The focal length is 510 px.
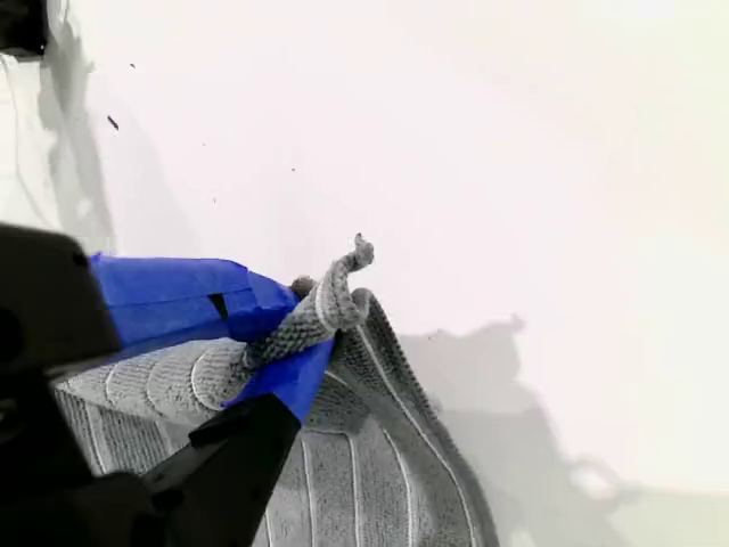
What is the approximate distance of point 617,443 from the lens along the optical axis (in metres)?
0.153

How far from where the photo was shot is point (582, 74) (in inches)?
6.14

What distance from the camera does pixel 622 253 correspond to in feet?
0.489

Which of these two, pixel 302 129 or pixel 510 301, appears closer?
pixel 510 301

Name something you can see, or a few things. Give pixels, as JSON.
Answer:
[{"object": "towel", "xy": [365, 467]}]

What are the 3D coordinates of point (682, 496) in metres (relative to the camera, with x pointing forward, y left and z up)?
(0.143, -0.088, -0.062)

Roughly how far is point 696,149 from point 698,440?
0.258 feet

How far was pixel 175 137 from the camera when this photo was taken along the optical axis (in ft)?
0.914

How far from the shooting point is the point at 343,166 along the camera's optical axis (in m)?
0.208

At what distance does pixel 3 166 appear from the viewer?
42.5 centimetres

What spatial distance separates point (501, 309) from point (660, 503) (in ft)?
0.232

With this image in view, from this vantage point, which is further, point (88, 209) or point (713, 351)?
point (88, 209)

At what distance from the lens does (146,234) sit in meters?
0.299

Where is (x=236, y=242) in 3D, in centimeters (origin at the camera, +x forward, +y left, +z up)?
(25.3, 6.5, 1.5)

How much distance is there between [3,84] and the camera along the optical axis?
414 mm

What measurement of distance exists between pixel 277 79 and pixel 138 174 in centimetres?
12.2

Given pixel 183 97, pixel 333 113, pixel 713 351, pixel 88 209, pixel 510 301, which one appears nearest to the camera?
pixel 713 351

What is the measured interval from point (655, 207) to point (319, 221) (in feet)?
0.410
